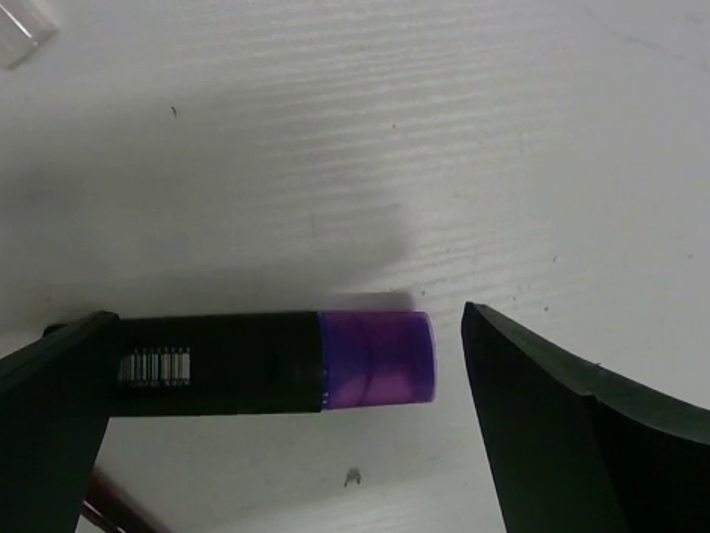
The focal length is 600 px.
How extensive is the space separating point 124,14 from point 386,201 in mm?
80

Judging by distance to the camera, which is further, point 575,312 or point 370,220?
point 575,312

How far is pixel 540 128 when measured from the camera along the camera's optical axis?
16.7 centimetres

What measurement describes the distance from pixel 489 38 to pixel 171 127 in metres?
0.084

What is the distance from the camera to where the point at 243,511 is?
0.633 feet

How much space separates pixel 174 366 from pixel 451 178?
0.294 feet

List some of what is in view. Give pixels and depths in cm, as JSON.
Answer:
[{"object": "purple cap", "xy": [379, 360], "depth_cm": 16.4}]

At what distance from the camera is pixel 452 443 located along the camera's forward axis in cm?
20.2

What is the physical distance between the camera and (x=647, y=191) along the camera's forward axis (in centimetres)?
18.3

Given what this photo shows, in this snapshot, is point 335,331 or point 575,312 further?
point 575,312

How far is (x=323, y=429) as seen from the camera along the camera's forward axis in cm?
18.8

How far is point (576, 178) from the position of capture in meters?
0.175

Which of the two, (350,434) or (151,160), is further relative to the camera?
(350,434)

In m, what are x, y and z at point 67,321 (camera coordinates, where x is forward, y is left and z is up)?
(0.155, 0.077, -0.015)

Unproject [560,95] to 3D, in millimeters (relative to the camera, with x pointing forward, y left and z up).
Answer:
(164, -56, 47)

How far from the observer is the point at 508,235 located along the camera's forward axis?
0.581 ft

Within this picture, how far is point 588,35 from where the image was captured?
0.160 meters

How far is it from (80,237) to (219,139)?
0.143 feet
